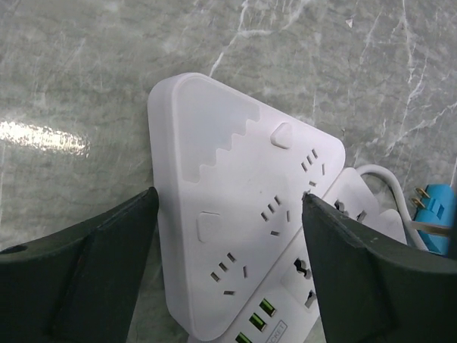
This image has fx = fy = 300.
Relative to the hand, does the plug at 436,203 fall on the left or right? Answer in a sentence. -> To line up with the plug at 436,203, the gripper must shift right.
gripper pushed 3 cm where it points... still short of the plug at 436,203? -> Yep
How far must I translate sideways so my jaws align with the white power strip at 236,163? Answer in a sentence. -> The left/right gap between the gripper fingers and the white power strip at 236,163 measures 0.3 cm to the right.
